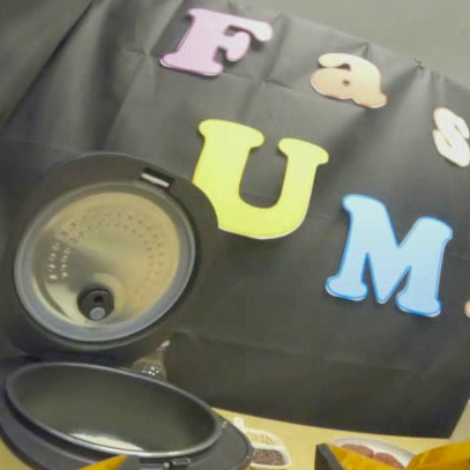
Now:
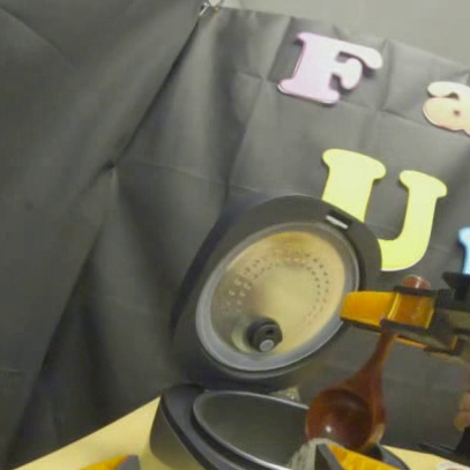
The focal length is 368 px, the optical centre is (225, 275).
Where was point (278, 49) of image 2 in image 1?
[167, 25]
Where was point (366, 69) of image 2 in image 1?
[254, 42]
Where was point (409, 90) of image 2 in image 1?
[298, 62]
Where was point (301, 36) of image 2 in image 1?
[192, 12]
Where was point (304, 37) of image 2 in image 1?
[194, 13]
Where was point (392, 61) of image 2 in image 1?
[284, 34]
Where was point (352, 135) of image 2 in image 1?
[233, 106]
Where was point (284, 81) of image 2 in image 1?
[167, 55]
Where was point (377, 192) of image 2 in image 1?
[253, 160]
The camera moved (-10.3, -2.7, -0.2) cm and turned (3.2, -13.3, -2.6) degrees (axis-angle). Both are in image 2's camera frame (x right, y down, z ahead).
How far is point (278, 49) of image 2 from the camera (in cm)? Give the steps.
Match in image 1: (167, 25)
Lens distortion: too large to triangulate
Depth by eye ≈ 100.5 cm
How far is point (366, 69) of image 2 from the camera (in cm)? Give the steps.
Match in image 1: (254, 42)
Lens distortion: too large to triangulate
Depth by eye ≈ 97.8 cm
